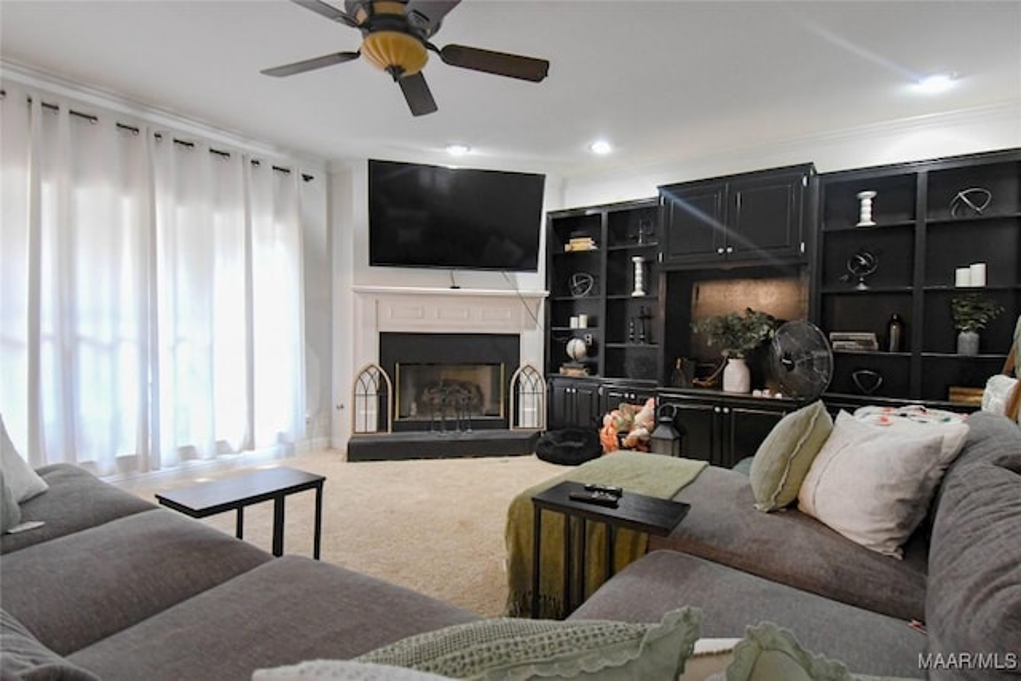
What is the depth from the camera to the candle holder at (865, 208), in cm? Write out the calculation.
Opposite edges: (866, 190), (866, 226)
Real size across the line of sight: about 26.4 cm
Apparent size = 226 - 190 = 36 px
Focal length: about 520 px
Distance from the camera = focal length * real size / apparent size = 520 * 26.4 / 36 = 381.3 cm
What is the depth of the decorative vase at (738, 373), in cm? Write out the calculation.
Opposite edges: (736, 358), (736, 394)
Real size across the line of sight: about 29.3 cm
Apparent size = 394 - 358 = 36 px
Distance from the camera = focal length * real size / apparent size = 520 * 29.3 / 36 = 423.2 cm
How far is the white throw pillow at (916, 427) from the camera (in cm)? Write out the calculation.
Opposite edges: (861, 407), (958, 452)
Real size across the line of sight: about 34.7 cm
Apparent size = sqrt((958 - 861)^2 + (452 - 407)^2) = 107 px
Distance from the camera = focal length * real size / apparent size = 520 * 34.7 / 107 = 168.6 cm
